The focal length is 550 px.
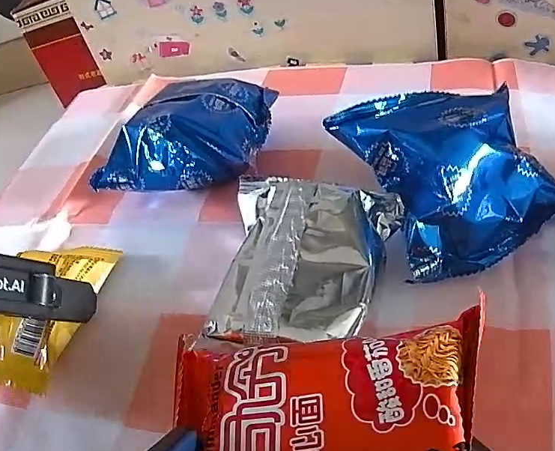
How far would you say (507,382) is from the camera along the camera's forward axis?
0.606 feet

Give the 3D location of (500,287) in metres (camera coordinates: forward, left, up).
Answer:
(0.213, -0.090, -0.023)

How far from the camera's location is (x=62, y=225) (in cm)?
30.5

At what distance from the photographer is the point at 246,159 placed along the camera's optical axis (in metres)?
0.260

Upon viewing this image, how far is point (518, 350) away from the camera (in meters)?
0.192

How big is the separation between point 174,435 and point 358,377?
0.046 m

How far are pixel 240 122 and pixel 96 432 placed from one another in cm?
15.6

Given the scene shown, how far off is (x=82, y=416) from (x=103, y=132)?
0.702 ft

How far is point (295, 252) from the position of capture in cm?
21.0

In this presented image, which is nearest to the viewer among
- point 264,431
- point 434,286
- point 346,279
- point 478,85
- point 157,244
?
point 264,431

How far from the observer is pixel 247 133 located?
0.268 m

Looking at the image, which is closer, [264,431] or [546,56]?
[264,431]

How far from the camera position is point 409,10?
0.334 m

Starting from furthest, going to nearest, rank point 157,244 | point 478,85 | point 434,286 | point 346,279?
point 478,85 > point 157,244 > point 434,286 > point 346,279

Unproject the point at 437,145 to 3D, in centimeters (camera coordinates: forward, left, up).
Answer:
(20.5, -6.0, 3.1)

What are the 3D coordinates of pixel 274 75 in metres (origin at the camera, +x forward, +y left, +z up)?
(0.374, 0.003, 0.103)

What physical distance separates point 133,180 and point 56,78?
0.484 meters

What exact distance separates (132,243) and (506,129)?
188 mm

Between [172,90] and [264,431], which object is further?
[172,90]

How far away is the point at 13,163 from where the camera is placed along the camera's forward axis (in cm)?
92.4

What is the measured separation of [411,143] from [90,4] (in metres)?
0.292

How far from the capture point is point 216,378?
0.136 m
